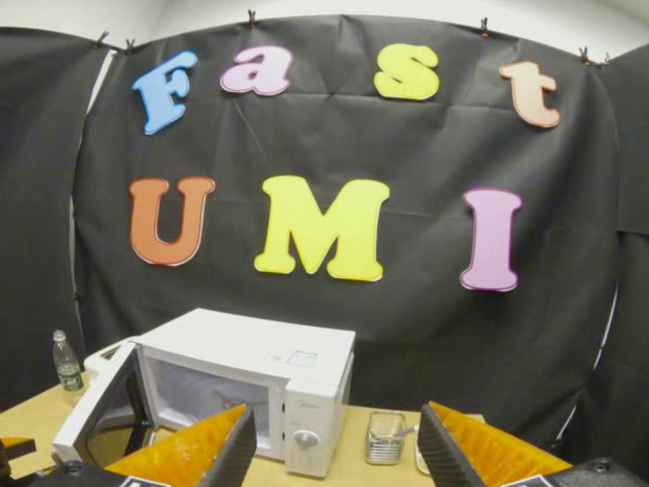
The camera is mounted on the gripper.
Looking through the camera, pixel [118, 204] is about 96.0 cm away.
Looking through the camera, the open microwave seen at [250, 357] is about 54.3 cm away.
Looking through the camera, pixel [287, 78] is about 87.5 cm away.
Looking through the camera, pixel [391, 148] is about 85.3 cm away.
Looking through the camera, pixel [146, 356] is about 53.9 cm away.
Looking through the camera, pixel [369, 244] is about 86.8 cm away.
